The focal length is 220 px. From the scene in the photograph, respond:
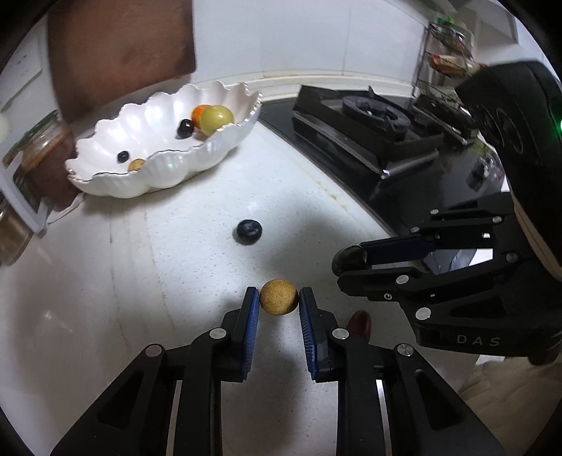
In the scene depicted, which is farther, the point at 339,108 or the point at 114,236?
the point at 339,108

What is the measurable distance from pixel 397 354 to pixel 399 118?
1.172 ft

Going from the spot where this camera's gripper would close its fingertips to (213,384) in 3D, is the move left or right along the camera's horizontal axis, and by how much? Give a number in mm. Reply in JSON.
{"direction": "left", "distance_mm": 20}

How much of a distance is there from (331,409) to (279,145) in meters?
0.301

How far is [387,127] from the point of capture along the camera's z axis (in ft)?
0.712

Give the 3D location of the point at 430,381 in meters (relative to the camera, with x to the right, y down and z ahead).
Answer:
(0.049, 0.047, 0.045)

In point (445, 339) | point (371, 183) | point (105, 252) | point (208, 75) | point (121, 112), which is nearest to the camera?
point (445, 339)

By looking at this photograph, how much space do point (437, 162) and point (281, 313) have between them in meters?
0.368

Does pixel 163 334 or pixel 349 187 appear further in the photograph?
pixel 349 187

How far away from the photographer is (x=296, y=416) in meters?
0.106

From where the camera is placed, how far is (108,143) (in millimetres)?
240

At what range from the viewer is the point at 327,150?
27.0 centimetres

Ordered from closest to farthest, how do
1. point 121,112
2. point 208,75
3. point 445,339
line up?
1. point 445,339
2. point 121,112
3. point 208,75

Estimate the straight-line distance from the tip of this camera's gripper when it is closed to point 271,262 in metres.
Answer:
0.047

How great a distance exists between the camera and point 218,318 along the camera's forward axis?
14.5 cm

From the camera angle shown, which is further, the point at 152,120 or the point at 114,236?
the point at 152,120

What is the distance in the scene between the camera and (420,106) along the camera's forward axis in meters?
0.448

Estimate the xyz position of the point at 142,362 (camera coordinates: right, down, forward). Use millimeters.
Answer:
(-48, 44, 56)

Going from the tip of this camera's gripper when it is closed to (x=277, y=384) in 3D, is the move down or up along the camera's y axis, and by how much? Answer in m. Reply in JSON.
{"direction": "down", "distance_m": 0.062}

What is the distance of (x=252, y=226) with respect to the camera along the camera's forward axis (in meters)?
0.179

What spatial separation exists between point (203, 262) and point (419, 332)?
0.524ft

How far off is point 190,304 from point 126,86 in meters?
0.371

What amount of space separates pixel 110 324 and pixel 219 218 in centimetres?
14.4

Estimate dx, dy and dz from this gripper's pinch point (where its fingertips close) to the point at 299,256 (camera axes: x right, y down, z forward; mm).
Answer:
(18, -19, 47)

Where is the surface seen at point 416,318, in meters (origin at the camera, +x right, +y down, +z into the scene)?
(0.056, 0.033, 0.070)

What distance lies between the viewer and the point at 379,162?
23.7 cm

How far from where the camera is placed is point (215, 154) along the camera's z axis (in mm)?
198
